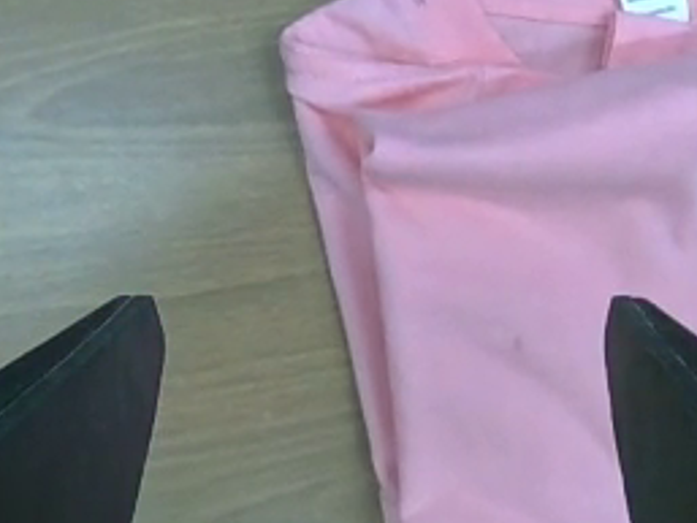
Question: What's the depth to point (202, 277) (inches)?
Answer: 14.3 inches

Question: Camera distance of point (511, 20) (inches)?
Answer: 14.6 inches

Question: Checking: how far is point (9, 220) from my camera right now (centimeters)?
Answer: 35.5 centimeters

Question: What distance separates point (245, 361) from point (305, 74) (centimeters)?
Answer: 9.9 centimeters

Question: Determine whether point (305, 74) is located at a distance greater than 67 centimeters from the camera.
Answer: nope

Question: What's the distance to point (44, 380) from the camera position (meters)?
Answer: 0.112 meters

